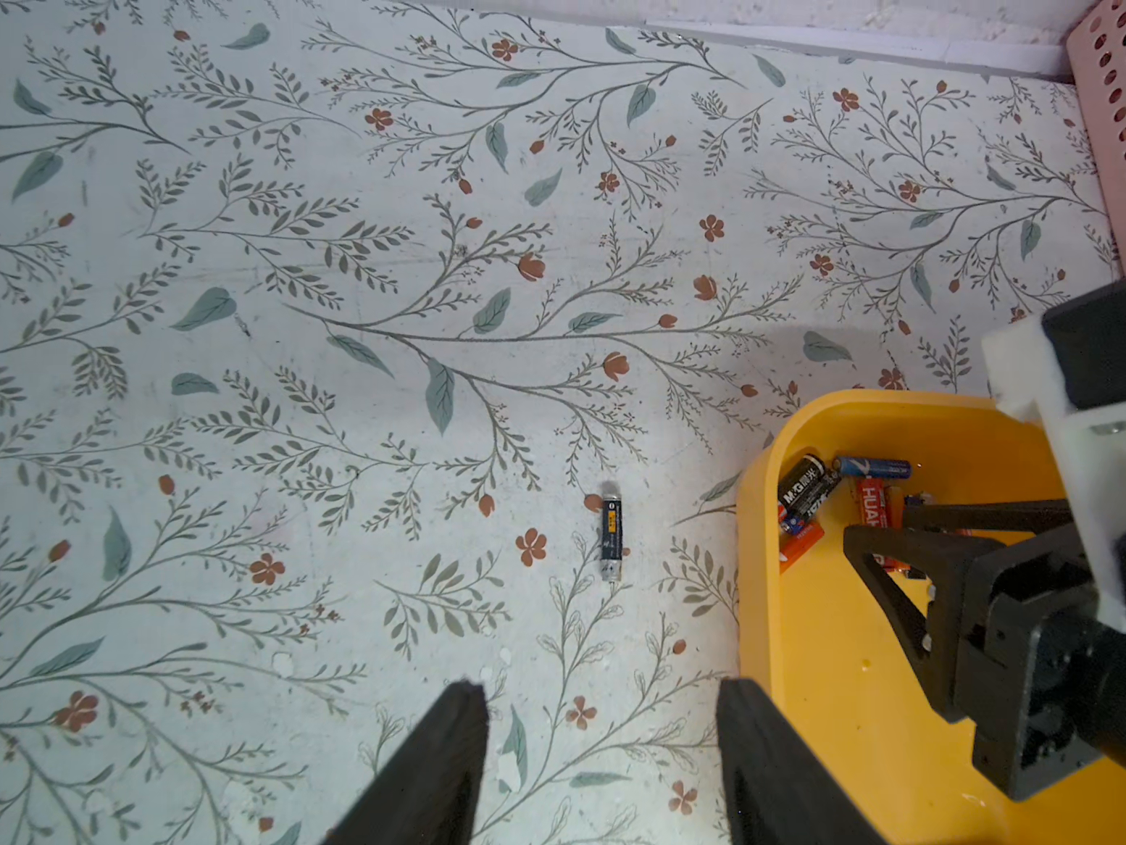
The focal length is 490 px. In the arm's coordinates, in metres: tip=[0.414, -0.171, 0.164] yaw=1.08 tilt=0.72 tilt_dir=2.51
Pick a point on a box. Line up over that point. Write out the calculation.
Box: at (855, 716)
Going straight down, the gripper lands at: (577, 615)
Error right in the picture ~ 0.142 m
Error up in the picture ~ -0.048 m
Picture right, in the arm's axes = (cos(yaw), sin(yaw)) = (cos(1.08), sin(1.08)) = (0.471, 0.882)
Picture up, in the arm's axes = (-sin(yaw), cos(yaw)) = (-0.882, 0.471)
Move = error right * picture right + error up * picture up = 0.142 * (0.471, 0.882) + (-0.048) * (-0.882, 0.471) = (0.109, 0.103) m
New position = tip + move = (0.414, -0.171) + (0.109, 0.103) = (0.523, -0.068) m
Distance to move = sqrt(0.109**2 + 0.103**2) = 0.150 m
Lined up already (within 0.02 m)? 0.150 >= 0.02, so no
